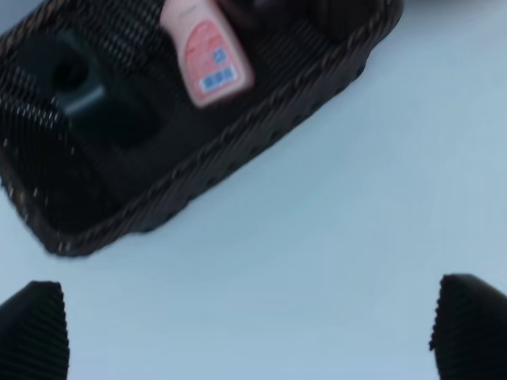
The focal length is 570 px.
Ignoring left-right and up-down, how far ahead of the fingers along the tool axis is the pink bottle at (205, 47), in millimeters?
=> 334 millimeters
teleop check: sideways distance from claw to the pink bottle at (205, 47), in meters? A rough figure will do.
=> 0.02 meters left
